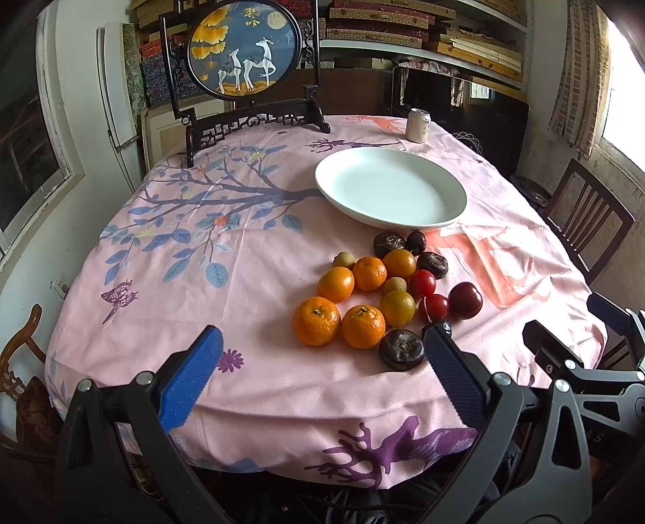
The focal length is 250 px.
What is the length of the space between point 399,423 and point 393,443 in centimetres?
1.8

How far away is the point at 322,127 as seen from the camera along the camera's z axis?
0.63m

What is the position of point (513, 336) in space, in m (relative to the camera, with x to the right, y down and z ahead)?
(0.213, 0.090, 0.205)

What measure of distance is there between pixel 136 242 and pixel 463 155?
0.75 metres

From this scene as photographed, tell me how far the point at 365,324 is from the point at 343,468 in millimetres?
128

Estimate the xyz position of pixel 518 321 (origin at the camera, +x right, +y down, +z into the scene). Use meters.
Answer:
(0.230, 0.078, 0.216)

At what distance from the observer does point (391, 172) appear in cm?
44.5

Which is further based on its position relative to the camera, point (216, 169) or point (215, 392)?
point (216, 169)

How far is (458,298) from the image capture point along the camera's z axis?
0.745 feet

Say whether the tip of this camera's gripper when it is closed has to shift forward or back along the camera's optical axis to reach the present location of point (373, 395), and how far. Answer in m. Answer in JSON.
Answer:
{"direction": "forward", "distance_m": 0.034}

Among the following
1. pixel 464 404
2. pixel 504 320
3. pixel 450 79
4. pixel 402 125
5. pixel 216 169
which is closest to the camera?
pixel 464 404

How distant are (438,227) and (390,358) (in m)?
0.19

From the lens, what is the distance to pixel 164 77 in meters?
1.01

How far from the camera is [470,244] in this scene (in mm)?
316

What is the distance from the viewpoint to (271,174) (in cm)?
44.6

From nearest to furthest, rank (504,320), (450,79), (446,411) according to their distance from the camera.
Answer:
(446,411) < (504,320) < (450,79)

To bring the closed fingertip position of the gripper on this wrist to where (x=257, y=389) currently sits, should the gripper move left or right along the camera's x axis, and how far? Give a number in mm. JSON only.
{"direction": "left", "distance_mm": 56}

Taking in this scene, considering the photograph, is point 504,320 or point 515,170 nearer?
point 504,320

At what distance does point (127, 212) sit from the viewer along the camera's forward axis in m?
0.37

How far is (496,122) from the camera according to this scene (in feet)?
3.51

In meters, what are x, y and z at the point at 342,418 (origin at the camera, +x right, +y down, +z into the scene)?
(0.015, 0.119, 0.152)

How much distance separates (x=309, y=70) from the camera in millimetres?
1041

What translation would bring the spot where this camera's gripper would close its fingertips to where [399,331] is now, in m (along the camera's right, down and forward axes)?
(0.070, 0.034, 0.080)

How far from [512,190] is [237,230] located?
567mm

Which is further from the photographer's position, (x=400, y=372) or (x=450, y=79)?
(x=450, y=79)

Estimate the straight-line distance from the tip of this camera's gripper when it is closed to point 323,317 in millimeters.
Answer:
83

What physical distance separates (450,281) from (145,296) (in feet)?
1.25
